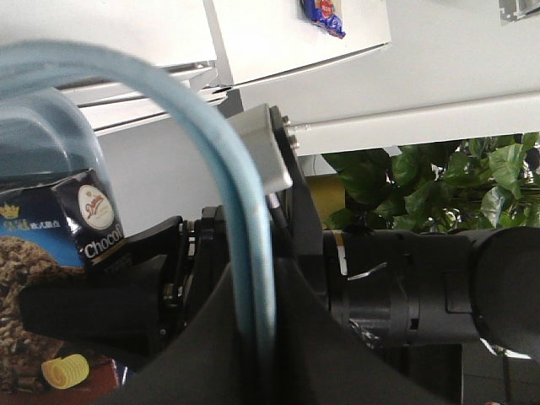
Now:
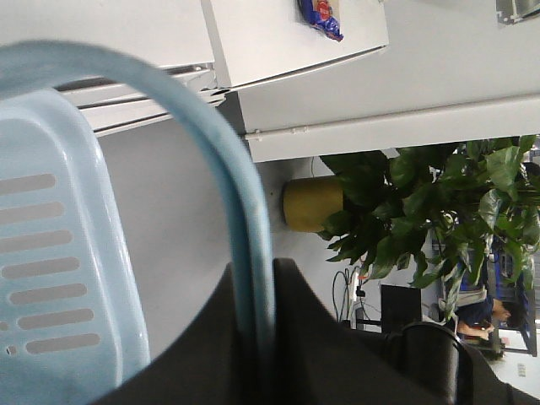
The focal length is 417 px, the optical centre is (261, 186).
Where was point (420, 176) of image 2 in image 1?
[423, 174]
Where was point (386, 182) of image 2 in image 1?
[389, 180]
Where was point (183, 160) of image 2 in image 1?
[184, 159]
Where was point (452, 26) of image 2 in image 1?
[455, 23]
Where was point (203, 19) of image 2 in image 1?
[204, 17]
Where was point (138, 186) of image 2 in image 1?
[140, 184]
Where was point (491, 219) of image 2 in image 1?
[494, 217]
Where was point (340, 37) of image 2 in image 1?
[342, 34]
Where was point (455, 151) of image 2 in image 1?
[457, 149]
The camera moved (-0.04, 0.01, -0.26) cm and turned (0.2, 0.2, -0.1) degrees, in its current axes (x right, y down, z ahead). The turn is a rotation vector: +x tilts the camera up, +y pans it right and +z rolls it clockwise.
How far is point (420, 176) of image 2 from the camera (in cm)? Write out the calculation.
Match in image 1: (423, 174)
Lens distortion: small
With the camera's turn undone = (423, 174) rotated by (-0.2, -0.2, 0.1) degrees = (421, 176)
Shift in x = 421 - 420 = 1 px, too small to triangulate
Estimated depth: about 152.6 cm
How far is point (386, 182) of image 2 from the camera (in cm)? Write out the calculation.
Match in image 1: (389, 180)
Lens distortion: small
With the camera's turn undone = (389, 180) rotated by (-0.2, -0.2, 0.1) degrees = (387, 182)
Shift in x = 387 - 386 = 1 px, too small to triangulate
Estimated depth: about 162.5 cm
